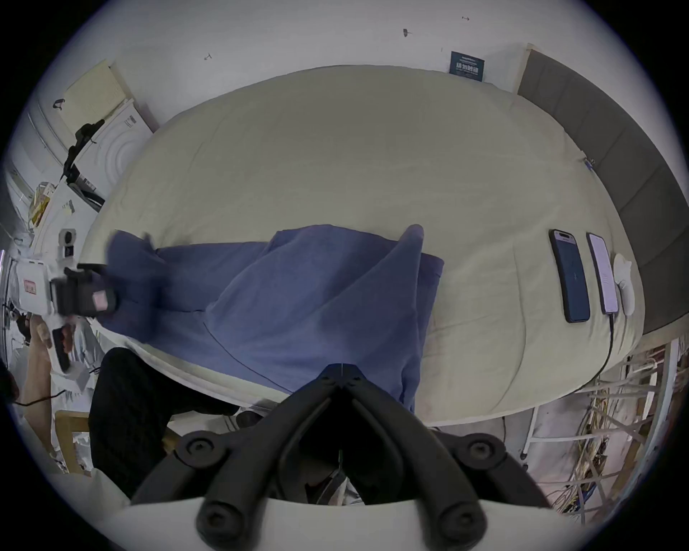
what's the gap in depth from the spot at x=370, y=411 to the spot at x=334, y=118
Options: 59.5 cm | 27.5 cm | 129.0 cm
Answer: 27.5 cm
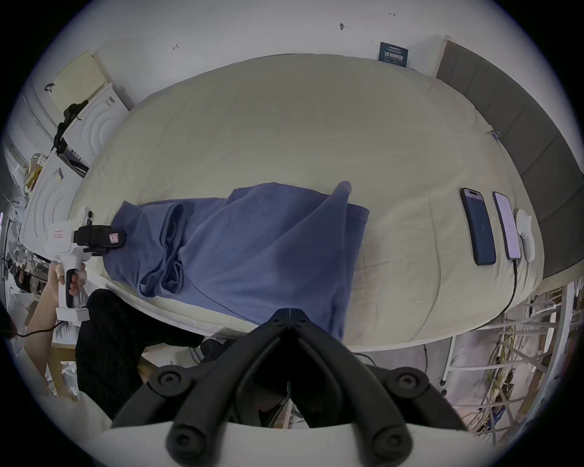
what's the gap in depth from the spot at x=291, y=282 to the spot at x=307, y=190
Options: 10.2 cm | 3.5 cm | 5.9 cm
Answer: 5.9 cm
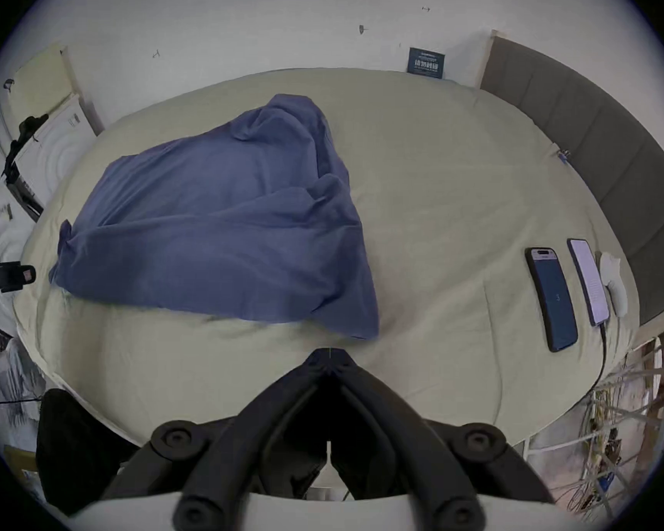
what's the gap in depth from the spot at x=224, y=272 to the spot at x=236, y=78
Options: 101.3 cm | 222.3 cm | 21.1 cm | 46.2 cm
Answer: 46.2 cm
